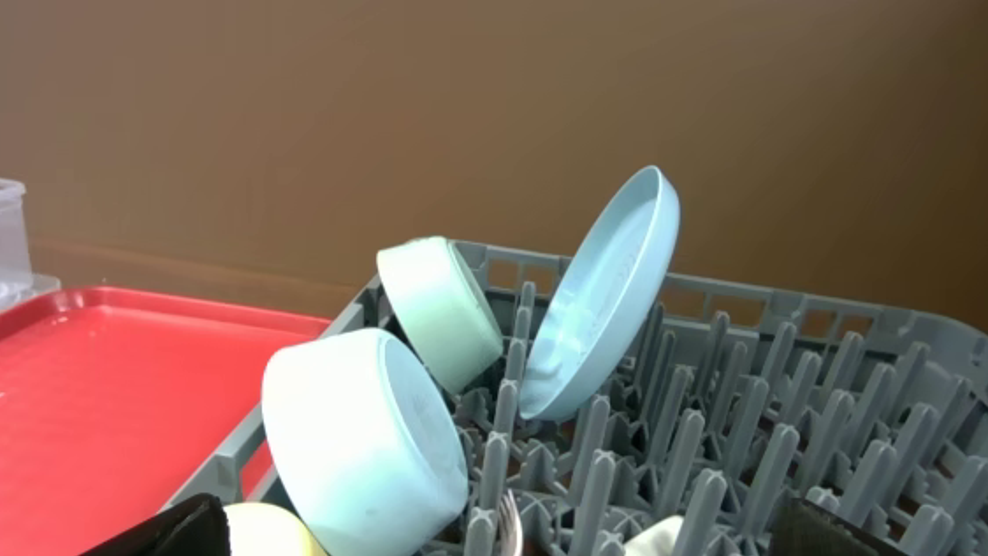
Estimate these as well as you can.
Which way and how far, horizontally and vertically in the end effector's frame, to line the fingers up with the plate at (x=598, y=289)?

7.0cm right; 8.7cm down

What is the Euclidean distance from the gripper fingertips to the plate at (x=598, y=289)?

33.8cm

